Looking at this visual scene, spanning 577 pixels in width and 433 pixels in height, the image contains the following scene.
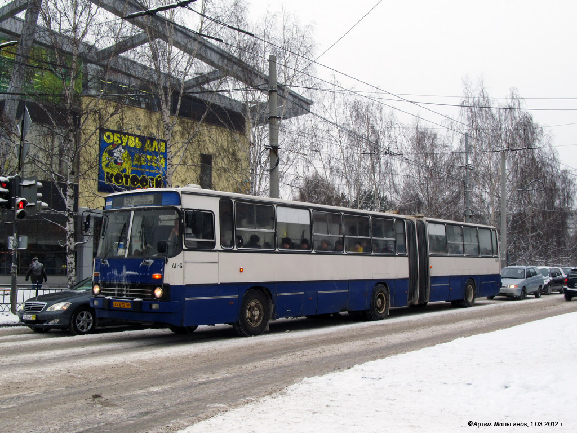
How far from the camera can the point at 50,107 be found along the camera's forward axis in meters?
20.6

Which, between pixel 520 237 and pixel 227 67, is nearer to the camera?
pixel 227 67

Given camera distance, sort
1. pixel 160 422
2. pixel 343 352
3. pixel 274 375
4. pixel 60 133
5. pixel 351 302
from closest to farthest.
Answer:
pixel 160 422 < pixel 274 375 < pixel 343 352 < pixel 351 302 < pixel 60 133

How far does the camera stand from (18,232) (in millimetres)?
31531

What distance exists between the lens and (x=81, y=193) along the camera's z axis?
2952 cm

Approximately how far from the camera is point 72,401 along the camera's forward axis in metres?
6.58

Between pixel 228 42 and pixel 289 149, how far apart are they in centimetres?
671

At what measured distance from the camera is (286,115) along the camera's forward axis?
2908 cm

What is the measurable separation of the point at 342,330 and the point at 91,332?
6.13 meters

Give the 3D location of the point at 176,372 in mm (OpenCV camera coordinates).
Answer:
(-1671, 2325, 8344)

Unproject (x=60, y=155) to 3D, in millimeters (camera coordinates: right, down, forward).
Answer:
(-8727, -2314, 21438)

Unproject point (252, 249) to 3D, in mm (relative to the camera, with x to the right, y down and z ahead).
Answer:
(-812, 737, 12547)

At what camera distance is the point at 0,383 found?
295 inches

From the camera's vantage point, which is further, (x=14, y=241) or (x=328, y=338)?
(x=14, y=241)

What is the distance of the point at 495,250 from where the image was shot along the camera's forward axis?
23672 mm

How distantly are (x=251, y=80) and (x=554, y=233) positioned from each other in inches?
1476

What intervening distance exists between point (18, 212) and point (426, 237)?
1282 cm

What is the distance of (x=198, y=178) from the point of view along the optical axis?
27.5 m

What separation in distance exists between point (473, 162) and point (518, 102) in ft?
22.0

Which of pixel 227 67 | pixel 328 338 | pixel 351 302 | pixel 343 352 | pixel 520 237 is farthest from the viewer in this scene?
pixel 520 237

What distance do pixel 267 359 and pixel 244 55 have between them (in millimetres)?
18613

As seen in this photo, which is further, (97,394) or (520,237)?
(520,237)

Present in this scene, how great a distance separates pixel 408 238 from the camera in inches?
725
